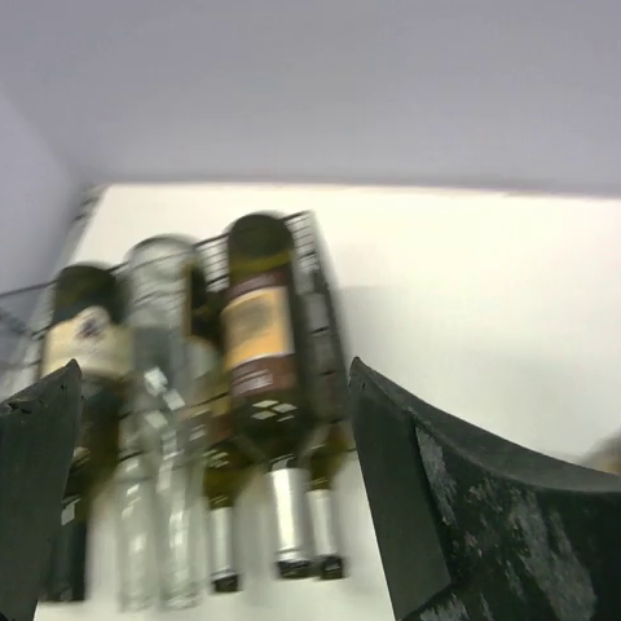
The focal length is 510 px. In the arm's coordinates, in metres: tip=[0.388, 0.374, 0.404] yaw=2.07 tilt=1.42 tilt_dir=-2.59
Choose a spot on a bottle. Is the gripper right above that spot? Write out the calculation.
Bottle: pixel (264, 322)
Where the gripper would land: (367, 539)
Offset right in the picture: about -0.038 m
Offset up in the picture: about 0.135 m
Picture right, in the arm's axes = (cos(yaw), sin(yaw)) = (cos(2.07), sin(2.07)) = (-0.479, 0.878)
Picture up, in the arm's axes = (-sin(yaw), cos(yaw)) = (-0.878, -0.479)
Move = offset right * picture right + offset up * picture up = -0.038 * (-0.479, 0.878) + 0.135 * (-0.878, -0.479) = (-0.100, -0.098) m
New position = tip + move = (0.388, 0.374) + (-0.100, -0.098) = (0.288, 0.276) m
Length of the move = sqrt((-0.100)^2 + (-0.098)^2) = 0.140 m
Lined up (within 0.02 m)? 0.140 >= 0.02, so no
